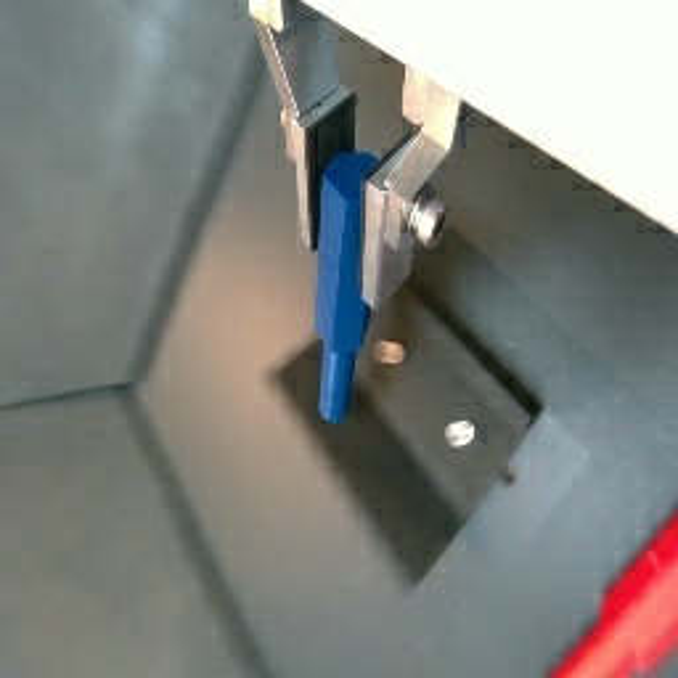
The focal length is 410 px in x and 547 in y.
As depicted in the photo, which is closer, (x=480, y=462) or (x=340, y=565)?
(x=480, y=462)

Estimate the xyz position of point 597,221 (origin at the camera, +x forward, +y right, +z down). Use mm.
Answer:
(192, 124, -41)

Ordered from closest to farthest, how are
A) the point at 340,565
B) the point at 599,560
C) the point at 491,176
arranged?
the point at 599,560, the point at 491,176, the point at 340,565

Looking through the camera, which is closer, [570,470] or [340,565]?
[570,470]

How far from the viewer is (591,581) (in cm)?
18.8

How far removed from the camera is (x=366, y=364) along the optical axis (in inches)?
9.74

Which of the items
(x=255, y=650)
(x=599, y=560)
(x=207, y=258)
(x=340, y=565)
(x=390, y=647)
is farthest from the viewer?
(x=207, y=258)

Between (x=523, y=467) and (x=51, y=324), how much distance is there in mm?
381

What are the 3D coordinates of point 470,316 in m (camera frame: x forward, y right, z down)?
(0.222, 0.075, -0.009)

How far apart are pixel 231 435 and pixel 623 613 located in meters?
0.249

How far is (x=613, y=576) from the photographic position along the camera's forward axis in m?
0.183

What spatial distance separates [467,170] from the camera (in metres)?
0.226

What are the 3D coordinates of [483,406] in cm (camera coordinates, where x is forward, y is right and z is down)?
(21.0, 7.7, 2.6)

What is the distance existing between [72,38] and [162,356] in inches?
7.62

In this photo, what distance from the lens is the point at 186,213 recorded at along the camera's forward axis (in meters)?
0.339

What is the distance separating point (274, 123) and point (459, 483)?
22.6 cm

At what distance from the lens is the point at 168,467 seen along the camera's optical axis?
35.9 centimetres

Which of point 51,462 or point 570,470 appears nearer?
point 570,470

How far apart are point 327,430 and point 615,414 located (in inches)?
5.51

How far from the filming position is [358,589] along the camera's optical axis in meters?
0.253

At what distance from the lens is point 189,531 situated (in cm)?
33.7

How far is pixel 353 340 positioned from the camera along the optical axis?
0.172 metres

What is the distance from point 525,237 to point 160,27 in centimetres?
27.5
